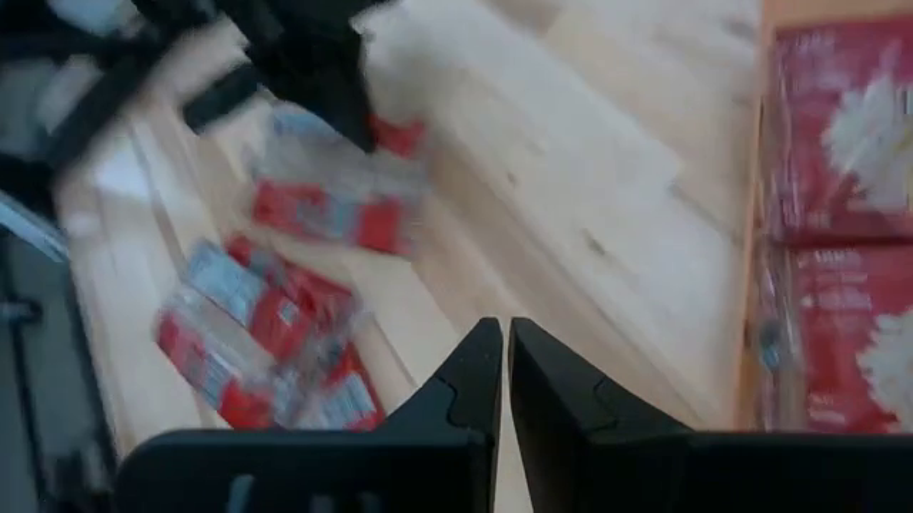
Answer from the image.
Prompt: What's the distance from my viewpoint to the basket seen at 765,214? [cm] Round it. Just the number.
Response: 22

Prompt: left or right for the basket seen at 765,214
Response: right

